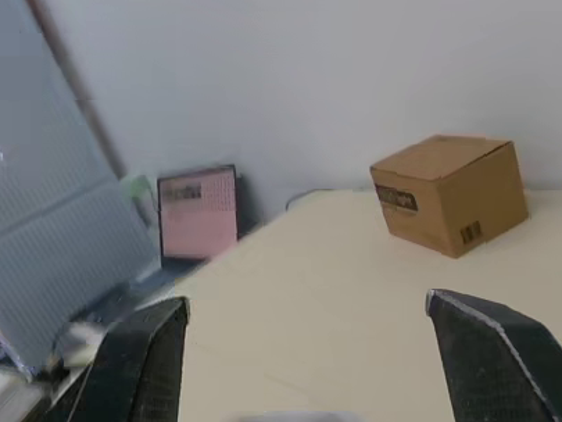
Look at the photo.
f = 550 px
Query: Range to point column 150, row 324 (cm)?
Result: 8.1 centimetres.
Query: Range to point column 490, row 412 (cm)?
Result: 7.6 centimetres.
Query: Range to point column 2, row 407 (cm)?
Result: 16.4 centimetres.
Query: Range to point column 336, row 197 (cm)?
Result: 90.3 centimetres.
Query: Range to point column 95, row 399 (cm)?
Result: 6.5 centimetres.
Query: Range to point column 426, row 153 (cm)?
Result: 66.1 centimetres.
